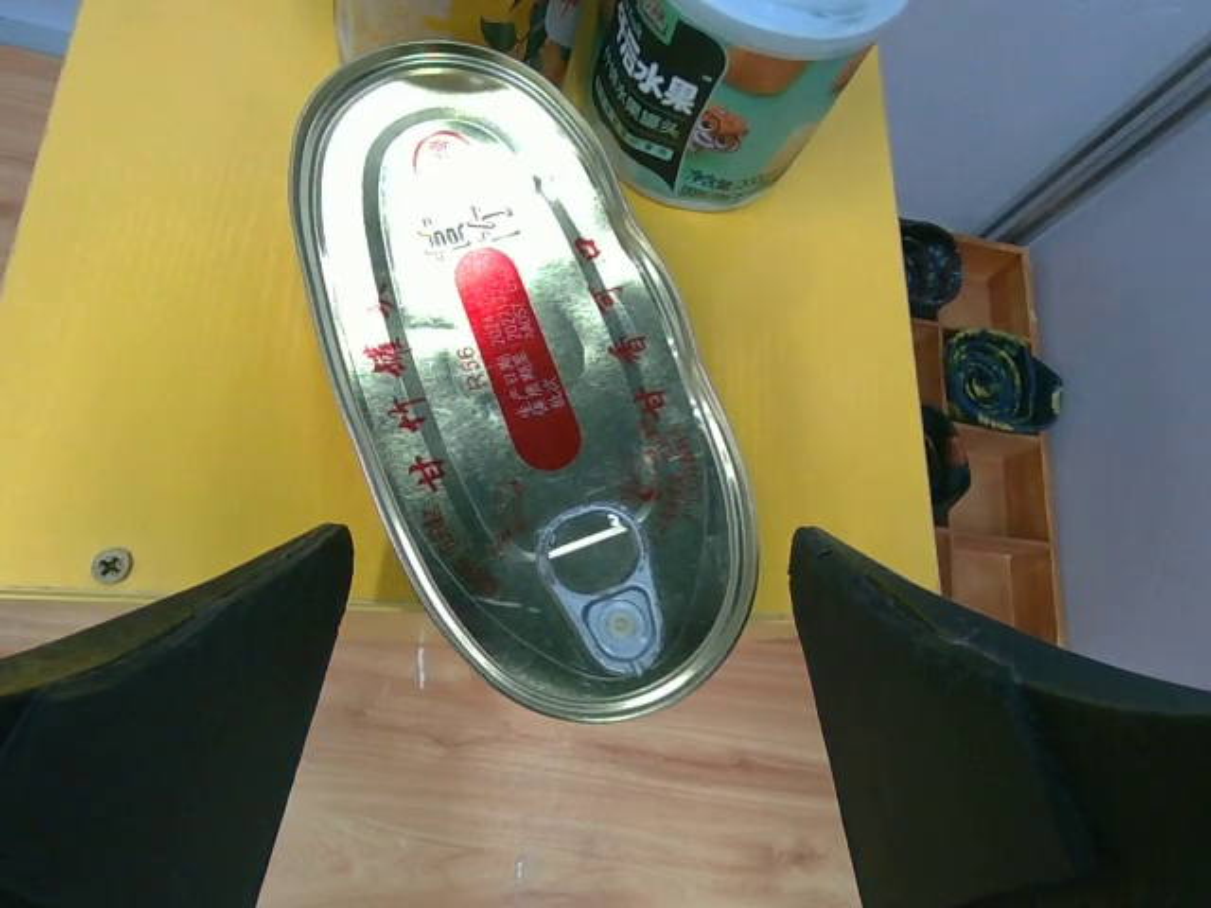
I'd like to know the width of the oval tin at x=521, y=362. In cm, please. 7.0 cm
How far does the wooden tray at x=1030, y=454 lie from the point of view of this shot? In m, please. 0.574 m
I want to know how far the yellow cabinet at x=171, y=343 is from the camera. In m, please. 0.176 m
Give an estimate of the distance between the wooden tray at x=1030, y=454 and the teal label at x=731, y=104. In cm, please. 51.5 cm
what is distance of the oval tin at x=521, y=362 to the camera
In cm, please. 14.7 cm
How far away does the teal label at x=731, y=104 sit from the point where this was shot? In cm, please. 16.9 cm
